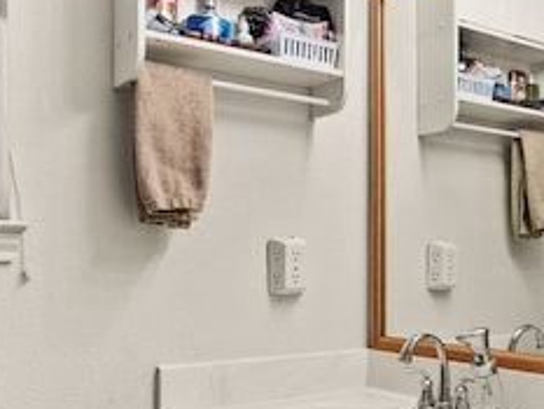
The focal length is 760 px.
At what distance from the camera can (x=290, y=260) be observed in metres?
1.81

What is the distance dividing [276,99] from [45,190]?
1.84 feet

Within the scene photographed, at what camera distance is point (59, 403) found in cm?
159

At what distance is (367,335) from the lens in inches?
77.1

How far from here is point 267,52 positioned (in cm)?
173

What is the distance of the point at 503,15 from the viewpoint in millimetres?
1647

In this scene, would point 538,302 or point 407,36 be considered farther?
point 407,36

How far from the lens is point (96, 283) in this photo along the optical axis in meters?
1.64

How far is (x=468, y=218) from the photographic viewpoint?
5.65 feet

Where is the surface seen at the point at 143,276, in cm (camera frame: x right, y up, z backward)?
(-26, -16, -168)

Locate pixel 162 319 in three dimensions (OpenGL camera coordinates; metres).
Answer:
(-0.23, -0.25, -1.70)

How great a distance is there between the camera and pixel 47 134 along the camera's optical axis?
5.29 feet

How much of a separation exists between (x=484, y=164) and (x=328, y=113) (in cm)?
41

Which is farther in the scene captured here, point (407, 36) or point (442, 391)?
point (407, 36)

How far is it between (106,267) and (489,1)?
1.02m

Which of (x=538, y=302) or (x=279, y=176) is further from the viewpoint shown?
(x=279, y=176)

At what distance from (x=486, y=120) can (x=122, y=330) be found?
3.03 feet

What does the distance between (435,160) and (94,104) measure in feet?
2.55

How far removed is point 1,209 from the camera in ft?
5.22

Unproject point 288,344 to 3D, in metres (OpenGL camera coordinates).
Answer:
(0.05, -0.34, -1.84)

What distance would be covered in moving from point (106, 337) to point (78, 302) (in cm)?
9
